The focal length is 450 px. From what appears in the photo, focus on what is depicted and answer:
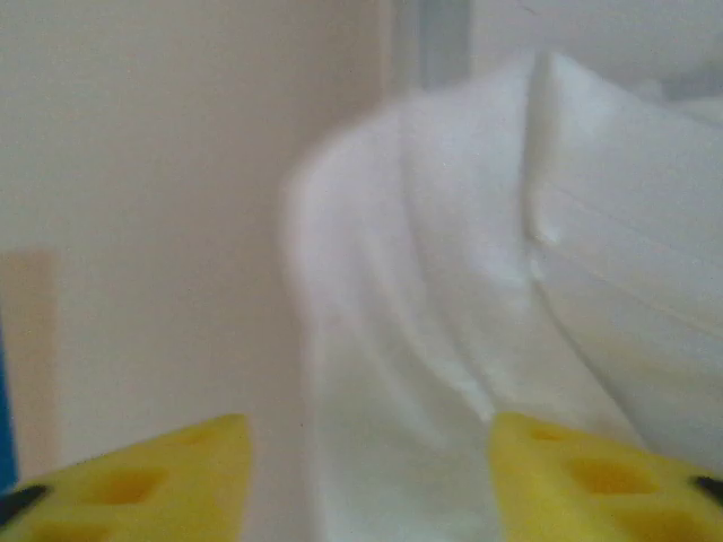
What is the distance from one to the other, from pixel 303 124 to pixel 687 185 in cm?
15.4

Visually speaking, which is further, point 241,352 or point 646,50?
point 241,352

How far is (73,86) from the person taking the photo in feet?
0.488

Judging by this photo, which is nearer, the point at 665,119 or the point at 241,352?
the point at 665,119

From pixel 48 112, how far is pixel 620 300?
0.592 feet

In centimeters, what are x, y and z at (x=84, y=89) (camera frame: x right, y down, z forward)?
(-9.5, -6.2, 15.1)

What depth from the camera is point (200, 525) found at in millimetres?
70

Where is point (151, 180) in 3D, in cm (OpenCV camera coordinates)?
(-7.9, -3.4, 16.7)

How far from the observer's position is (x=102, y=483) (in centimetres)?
6.8

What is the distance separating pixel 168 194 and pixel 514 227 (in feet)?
0.417

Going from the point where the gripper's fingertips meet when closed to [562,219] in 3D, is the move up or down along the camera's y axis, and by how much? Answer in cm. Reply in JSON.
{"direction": "up", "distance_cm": 4.8}

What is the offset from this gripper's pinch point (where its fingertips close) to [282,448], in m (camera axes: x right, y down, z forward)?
(-0.039, 0.051, 0.118)

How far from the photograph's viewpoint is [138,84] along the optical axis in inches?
6.34

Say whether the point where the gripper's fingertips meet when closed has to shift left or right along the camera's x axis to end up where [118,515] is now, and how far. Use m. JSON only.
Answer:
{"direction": "left", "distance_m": 0.034}

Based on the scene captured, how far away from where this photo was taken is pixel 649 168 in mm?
100

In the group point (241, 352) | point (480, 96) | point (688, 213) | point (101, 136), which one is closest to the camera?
point (688, 213)

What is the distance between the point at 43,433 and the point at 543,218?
0.177 metres

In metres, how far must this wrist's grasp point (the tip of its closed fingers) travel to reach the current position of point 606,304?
0.066

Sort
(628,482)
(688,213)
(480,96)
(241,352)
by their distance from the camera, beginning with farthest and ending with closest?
(241,352)
(480,96)
(688,213)
(628,482)

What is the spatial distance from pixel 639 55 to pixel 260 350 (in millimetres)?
171

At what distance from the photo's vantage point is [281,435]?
0.692ft

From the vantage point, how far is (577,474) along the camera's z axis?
0.229 ft

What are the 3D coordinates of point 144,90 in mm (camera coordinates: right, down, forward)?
(-80, -66, 162)

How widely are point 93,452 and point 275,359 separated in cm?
7.8

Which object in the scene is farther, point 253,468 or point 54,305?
point 253,468

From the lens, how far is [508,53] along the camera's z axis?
12.4 cm

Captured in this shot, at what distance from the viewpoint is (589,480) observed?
2.83 inches
